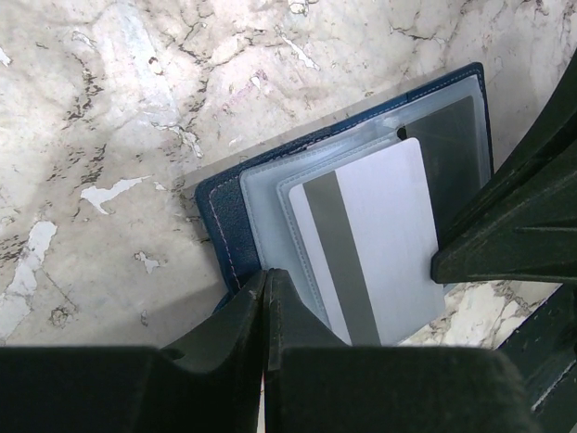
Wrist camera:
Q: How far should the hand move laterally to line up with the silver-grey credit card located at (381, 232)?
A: Right: 0.045 meters
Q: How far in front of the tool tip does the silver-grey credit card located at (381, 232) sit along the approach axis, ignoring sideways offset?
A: About 0.020 meters
